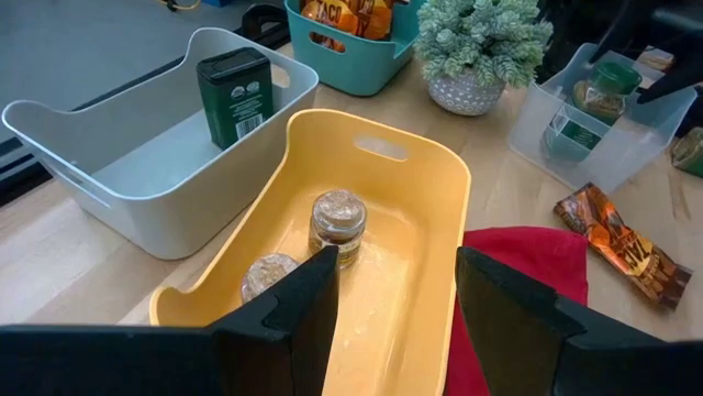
Q1. Must the jaws be moved left so they line up with the fuzzy green plant? Answer yes or no.
A1. no

Q2. Does pointing the jaws straight at the teal bin @ (355, 70) require an upward or a downward shift in the gripper camera image?
A2. up

Q3. pointing line of jaws within 30 mm of the yellow bin @ (353, 154)
Answer yes or no.
A3. yes

Q4. After a 600 mm push forward along its pointing axis, is the end effector still shy of the fuzzy green plant? Answer yes or no.
A4. no

